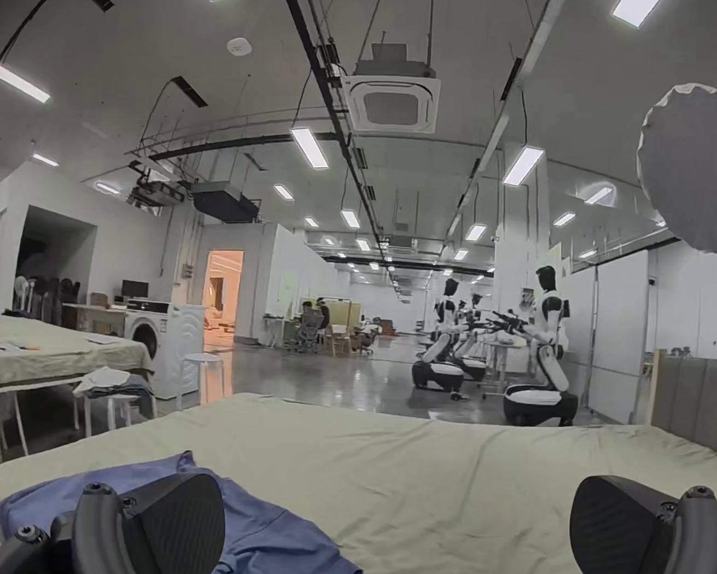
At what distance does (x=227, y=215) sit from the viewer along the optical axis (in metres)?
7.408

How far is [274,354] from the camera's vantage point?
6.664 meters

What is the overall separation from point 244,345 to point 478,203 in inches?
277.67

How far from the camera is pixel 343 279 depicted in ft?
30.520

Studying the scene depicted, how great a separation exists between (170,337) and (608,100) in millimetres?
7232

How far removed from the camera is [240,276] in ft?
25.548

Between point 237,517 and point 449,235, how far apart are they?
30.270 ft

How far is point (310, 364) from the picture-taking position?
5.740 meters

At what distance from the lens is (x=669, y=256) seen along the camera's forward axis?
7.186 m

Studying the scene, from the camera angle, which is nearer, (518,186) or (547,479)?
(547,479)

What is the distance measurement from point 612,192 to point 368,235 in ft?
23.791

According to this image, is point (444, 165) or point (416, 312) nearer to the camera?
point (444, 165)

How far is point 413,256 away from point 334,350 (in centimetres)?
382.9

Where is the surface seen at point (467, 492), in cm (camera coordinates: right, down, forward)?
(23.3, 45.3, 55.5)

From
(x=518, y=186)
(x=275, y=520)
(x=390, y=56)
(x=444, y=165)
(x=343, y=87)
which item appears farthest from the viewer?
(x=444, y=165)

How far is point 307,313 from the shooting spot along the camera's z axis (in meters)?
7.314

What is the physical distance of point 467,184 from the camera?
26.195ft

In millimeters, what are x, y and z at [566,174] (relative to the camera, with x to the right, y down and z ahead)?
(5223, -3103, 6524)

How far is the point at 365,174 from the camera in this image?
9081 mm

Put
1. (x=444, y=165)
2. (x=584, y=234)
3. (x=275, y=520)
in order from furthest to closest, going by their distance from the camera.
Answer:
(x=584, y=234), (x=444, y=165), (x=275, y=520)

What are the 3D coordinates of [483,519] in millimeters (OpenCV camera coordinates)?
(227, 438, 440)

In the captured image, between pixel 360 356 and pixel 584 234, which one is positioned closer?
pixel 360 356

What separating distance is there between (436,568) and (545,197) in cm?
748.2
